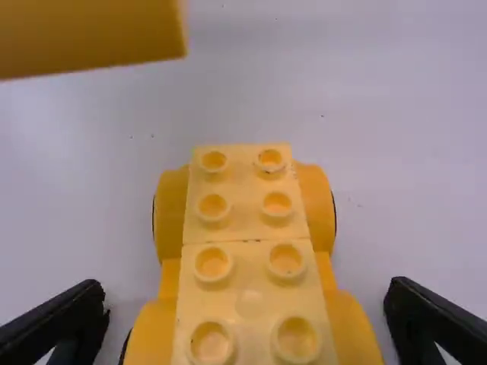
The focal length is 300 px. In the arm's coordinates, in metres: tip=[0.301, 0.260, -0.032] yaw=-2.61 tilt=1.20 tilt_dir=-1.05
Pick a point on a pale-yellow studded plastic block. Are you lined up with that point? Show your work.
Pale-yellow studded plastic block: at (244, 192)
Where the gripper would land, going straight down: (246, 295)
Error right in the image ≈ -0.001 m
Error up in the image ≈ 0.017 m
Image right, in the arm's axes = (cos(yaw), sin(yaw)) = (cos(-2.61), sin(-2.61)) = (-0.862, -0.507)
Image up, in the arm's axes = (-sin(yaw), cos(yaw)) = (0.507, -0.862)
Move = error right × image right + error up × image up = -0.001 × (-0.862, -0.507) + 0.017 × (0.507, -0.862) = (0.009, -0.014) m
Goal = tip + move = (0.301, 0.260) + (0.009, -0.014) = (0.310, 0.246) m
Length of the move = √(0.009² + (-0.014)²) = 0.017 m
Lined up (within 0.02 m)? 0.017 < 0.02, so yes
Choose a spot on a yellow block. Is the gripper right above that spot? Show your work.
Yellow block: at (48, 36)
Where the gripper would land, going straight down: (246, 295)
Error right in the image ≈ -0.023 m
Error up in the image ≈ -0.002 m
Image right, in the arm's axes = (cos(yaw), sin(yaw)) = (cos(-2.61), sin(-2.61)) = (-0.862, -0.507)
Image up, in the arm's axes = (-sin(yaw), cos(yaw)) = (0.507, -0.862)
Move = error right × image right + error up × image up = -0.023 × (-0.862, -0.507) + (-0.002) × (0.507, -0.862) = (0.019, 0.013) m
Goal = tip + move = (0.301, 0.260) + (0.019, 0.013) = (0.320, 0.273) m
Length of the move = √(0.019² + 0.013²) = 0.023 m
Lined up (within 0.02 m)? 0.023 ≥ 0.02, so no
